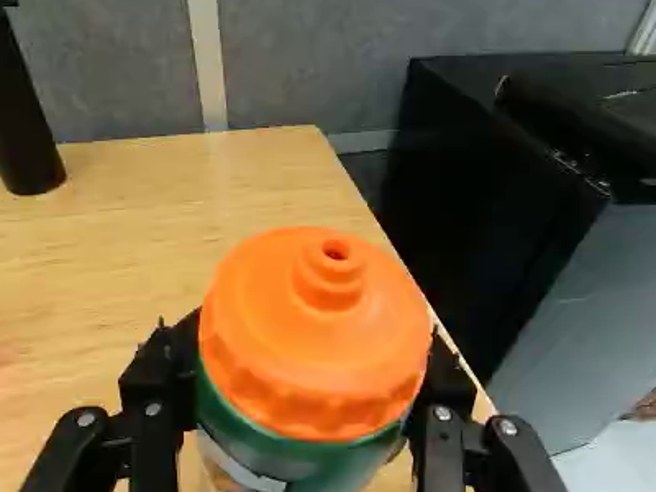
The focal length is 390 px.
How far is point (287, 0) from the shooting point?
576 mm

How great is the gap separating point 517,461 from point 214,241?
1.239ft

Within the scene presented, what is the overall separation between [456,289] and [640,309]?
0.765 feet

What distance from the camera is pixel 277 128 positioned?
66.5cm

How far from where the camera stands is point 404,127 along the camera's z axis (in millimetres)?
742

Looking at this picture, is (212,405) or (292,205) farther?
(292,205)

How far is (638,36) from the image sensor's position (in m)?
0.813

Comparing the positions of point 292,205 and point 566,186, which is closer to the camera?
point 566,186

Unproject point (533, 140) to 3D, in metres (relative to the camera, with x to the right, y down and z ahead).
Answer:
(0.230, -0.119, 0.457)

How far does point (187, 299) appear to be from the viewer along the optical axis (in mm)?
373

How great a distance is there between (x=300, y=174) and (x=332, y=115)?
0.219 m

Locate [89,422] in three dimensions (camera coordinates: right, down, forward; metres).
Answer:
(-0.072, 0.053, 0.113)

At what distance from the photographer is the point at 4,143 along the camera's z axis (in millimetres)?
424

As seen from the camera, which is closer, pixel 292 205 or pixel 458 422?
pixel 458 422

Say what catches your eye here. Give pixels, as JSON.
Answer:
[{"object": "orange cap", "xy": [315, 366]}]

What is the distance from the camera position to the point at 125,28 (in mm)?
528

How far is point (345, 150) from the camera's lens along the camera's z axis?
780 millimetres

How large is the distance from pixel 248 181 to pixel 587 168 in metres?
0.390
